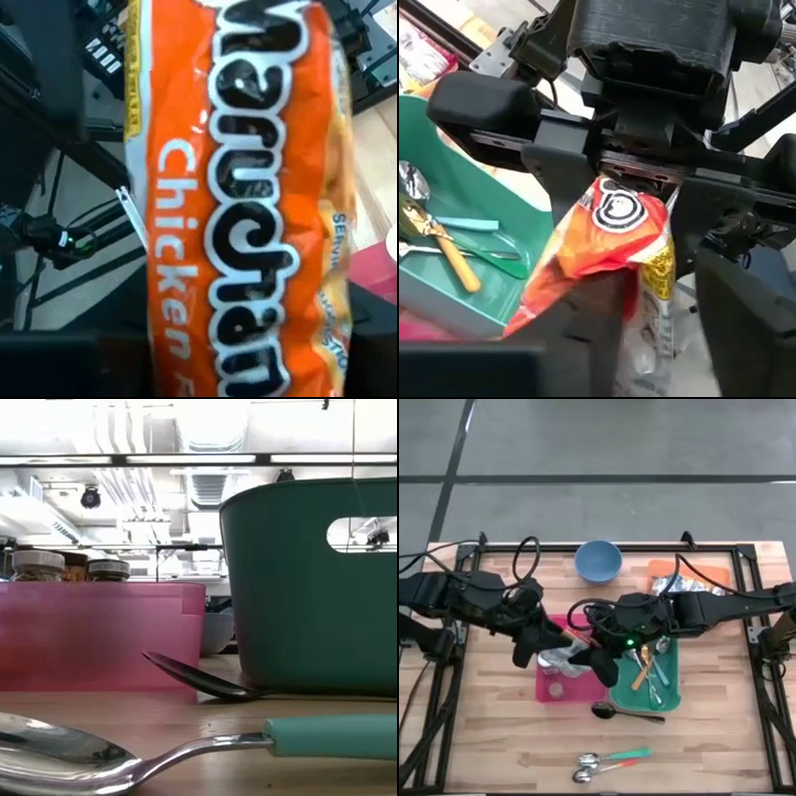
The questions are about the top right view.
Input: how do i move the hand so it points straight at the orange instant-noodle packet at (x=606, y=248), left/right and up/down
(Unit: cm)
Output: 1.5 left; 1.4 up
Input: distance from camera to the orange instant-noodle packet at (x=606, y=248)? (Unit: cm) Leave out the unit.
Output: 8.9
